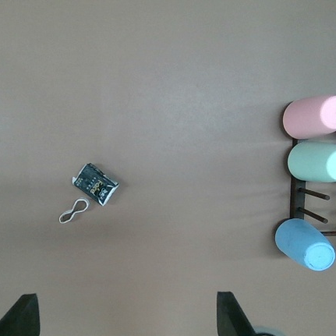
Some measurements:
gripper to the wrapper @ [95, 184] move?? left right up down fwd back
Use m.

left: 0.087 m, up: 0.019 m, forward: 0.424 m

